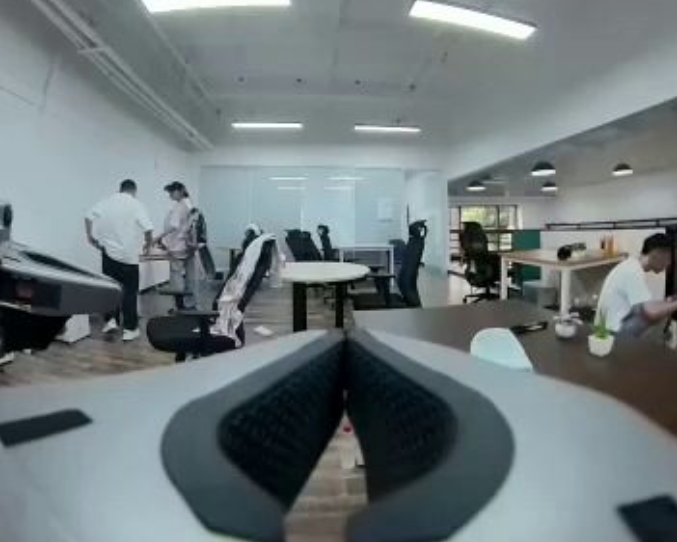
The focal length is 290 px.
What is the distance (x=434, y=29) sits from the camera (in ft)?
9.14

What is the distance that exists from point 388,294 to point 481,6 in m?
3.40

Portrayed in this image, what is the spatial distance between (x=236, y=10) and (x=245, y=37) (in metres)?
0.57

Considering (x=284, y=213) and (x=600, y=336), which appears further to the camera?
(x=284, y=213)

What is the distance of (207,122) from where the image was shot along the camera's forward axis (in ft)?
17.41

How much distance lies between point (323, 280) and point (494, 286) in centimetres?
260.5

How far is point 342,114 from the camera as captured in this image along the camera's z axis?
5.50m

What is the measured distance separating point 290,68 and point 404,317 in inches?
176.04

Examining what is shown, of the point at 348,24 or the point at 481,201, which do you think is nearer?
the point at 348,24

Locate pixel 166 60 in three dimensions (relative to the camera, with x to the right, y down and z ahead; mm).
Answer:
(-2698, -3005, 3269)

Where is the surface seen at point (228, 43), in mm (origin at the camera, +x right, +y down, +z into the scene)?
(-1633, -3115, 3140)

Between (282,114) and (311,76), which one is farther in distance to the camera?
(282,114)

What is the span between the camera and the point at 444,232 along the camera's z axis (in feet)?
20.25

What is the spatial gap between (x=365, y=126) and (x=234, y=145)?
289.0 cm

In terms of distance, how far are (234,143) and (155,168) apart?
187.8 centimetres

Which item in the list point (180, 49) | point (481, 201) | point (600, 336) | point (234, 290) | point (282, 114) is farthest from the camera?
point (481, 201)

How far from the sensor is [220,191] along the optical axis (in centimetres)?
558.8

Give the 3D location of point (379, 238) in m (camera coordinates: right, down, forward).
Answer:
(0.843, -0.663, 6.012)

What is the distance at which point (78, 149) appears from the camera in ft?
8.30

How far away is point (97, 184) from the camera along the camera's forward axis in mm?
2968

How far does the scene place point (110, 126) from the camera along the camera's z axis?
3.00 m

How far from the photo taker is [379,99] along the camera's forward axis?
478.3cm

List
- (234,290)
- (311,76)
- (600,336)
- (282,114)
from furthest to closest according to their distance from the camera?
(282,114) → (311,76) → (234,290) → (600,336)
